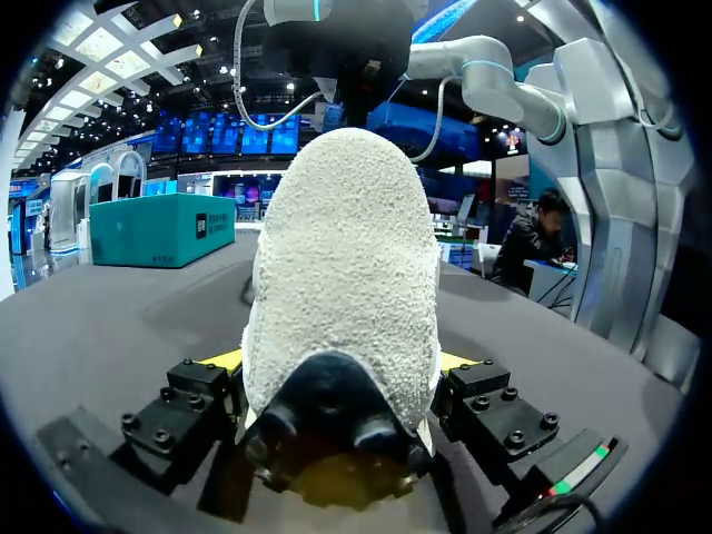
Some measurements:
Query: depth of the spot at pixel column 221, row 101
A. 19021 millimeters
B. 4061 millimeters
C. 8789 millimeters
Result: B. 4061 millimeters
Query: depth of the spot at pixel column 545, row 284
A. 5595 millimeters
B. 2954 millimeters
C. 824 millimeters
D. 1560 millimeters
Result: C. 824 millimeters
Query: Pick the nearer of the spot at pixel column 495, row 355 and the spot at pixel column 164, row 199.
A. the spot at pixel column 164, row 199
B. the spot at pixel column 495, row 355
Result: B. the spot at pixel column 495, row 355
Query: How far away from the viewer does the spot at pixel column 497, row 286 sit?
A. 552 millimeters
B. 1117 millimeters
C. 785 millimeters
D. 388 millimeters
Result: D. 388 millimeters
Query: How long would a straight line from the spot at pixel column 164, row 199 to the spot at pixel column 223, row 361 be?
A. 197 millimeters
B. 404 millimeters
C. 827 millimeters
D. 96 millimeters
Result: B. 404 millimeters
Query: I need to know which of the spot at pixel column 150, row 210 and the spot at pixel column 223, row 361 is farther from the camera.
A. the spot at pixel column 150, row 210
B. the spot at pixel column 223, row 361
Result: A. the spot at pixel column 150, row 210
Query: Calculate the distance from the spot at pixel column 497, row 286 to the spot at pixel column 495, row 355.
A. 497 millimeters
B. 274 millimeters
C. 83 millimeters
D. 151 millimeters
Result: B. 274 millimeters
